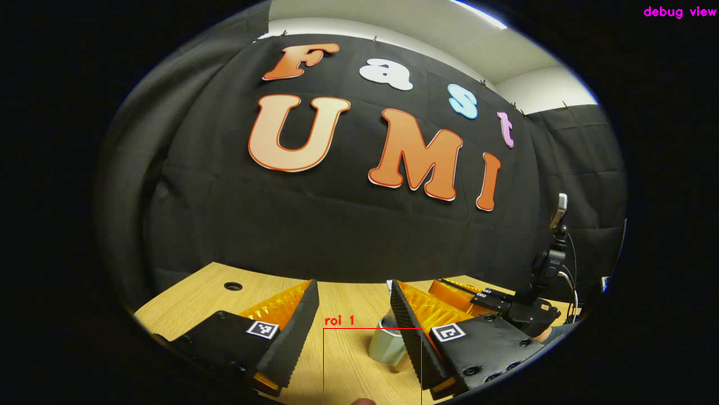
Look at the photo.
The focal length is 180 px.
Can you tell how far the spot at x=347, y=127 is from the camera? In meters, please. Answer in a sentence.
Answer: In camera coordinates, the spot at x=347, y=127 has a depth of 0.512 m.
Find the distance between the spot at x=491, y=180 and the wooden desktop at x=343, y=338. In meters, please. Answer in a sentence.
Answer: The 3D distance between the spot at x=491, y=180 and the wooden desktop at x=343, y=338 comes to 0.926 m.
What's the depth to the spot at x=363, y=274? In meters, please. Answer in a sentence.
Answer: In this image, the depth of the spot at x=363, y=274 is roughly 0.583 m.
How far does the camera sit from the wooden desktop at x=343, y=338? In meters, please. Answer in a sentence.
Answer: The distance from the camera to the wooden desktop at x=343, y=338 is 0.268 m.
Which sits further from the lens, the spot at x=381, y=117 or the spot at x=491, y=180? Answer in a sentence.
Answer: Looking at the spot at x=491, y=180 and the spot at x=381, y=117, the one further back is the spot at x=491, y=180.
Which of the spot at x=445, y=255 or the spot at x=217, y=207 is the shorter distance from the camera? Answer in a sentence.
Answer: Between the spot at x=217, y=207 and the spot at x=445, y=255, the nearer to the camera turns out to be the spot at x=217, y=207.
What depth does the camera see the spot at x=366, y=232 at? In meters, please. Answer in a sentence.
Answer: From where the picture was taken, the spot at x=366, y=232 is about 0.566 m away.
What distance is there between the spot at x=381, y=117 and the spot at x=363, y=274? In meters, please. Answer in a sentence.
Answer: The straight-line distance between the spot at x=381, y=117 and the spot at x=363, y=274 is 0.612 m.
